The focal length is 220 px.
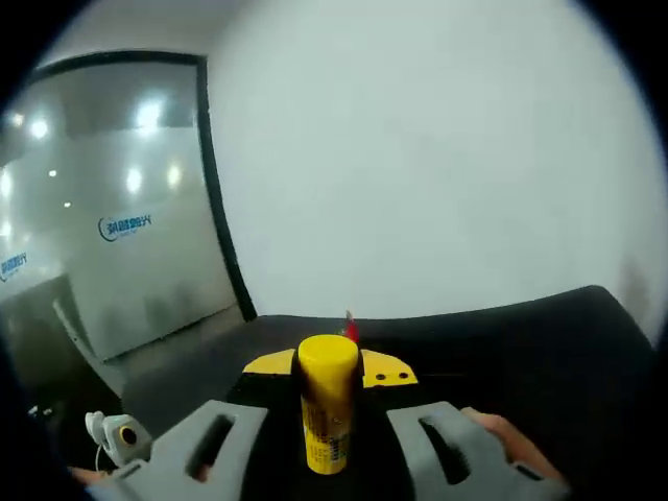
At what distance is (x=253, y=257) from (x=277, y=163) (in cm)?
38.5

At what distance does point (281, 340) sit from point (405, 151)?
603 millimetres

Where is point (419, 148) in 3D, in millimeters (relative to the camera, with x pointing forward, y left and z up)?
(427, -195, 224)

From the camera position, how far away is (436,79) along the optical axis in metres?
0.35

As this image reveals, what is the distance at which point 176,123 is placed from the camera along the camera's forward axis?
29.67 inches

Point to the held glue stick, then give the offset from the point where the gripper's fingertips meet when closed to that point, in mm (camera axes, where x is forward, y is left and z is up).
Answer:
[329,415], offset (-39, 12, -29)

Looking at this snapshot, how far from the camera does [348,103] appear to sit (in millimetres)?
486

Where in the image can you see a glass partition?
(115, 251)

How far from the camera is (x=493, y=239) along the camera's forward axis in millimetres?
383

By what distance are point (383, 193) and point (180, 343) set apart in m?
0.90

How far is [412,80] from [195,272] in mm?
992

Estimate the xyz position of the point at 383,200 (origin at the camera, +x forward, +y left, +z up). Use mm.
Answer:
(507, -124, 115)

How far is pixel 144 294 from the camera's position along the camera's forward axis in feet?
1.97

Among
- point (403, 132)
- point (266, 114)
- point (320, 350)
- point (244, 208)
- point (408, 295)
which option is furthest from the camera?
point (244, 208)

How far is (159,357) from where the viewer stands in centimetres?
58.5

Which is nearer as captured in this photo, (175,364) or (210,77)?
(175,364)

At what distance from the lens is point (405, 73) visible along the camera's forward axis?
38.3 cm

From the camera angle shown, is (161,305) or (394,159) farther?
(161,305)

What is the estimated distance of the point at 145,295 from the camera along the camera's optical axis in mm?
604
